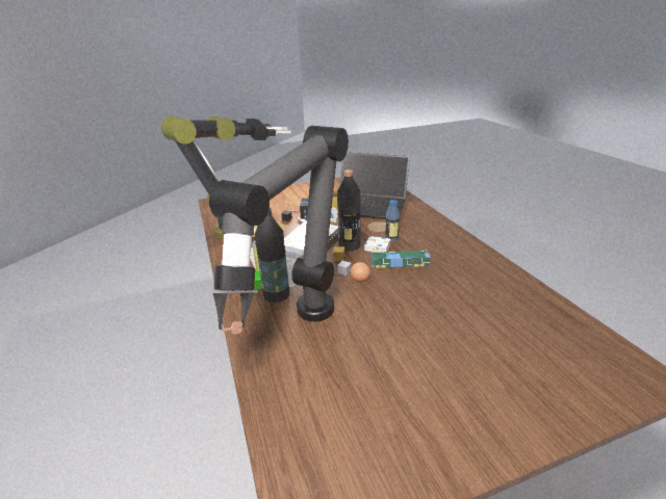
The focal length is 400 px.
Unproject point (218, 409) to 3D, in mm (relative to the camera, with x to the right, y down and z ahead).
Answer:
(-540, 751, 1891)

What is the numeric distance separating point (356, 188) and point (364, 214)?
0.374m

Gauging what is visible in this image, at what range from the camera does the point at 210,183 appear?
5.137 feet

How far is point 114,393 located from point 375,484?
66.66 inches

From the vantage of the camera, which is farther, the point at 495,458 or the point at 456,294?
the point at 456,294

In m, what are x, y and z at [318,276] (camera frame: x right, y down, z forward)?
(-0.040, 0.075, 1.136)

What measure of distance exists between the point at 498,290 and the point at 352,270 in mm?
486

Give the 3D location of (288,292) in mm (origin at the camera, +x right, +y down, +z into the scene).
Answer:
(-145, 142, 1322)

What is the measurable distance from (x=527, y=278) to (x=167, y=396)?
5.591 ft

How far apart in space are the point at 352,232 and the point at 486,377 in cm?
72.5

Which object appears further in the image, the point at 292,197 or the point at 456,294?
the point at 292,197

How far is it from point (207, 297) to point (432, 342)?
6.218 feet

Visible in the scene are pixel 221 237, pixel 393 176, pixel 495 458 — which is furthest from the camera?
pixel 393 176

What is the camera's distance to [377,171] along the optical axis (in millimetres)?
2000

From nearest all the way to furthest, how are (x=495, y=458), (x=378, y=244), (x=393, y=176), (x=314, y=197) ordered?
(x=495, y=458)
(x=314, y=197)
(x=378, y=244)
(x=393, y=176)

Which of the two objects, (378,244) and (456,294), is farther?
(378,244)

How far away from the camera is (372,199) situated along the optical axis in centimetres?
198.6

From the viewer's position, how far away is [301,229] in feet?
5.578

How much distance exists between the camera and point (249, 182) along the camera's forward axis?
886 mm

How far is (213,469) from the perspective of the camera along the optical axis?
1.636m

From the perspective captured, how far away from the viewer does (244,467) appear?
1640mm

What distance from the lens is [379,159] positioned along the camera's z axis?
199.1 cm

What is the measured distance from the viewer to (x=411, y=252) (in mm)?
1477
